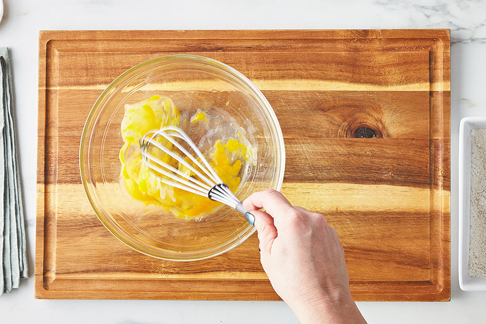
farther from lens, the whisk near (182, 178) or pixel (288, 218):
the whisk near (182, 178)
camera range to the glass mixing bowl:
22 in
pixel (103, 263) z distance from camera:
23 in
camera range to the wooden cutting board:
23 in
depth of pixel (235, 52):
23 in
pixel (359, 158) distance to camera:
23 in
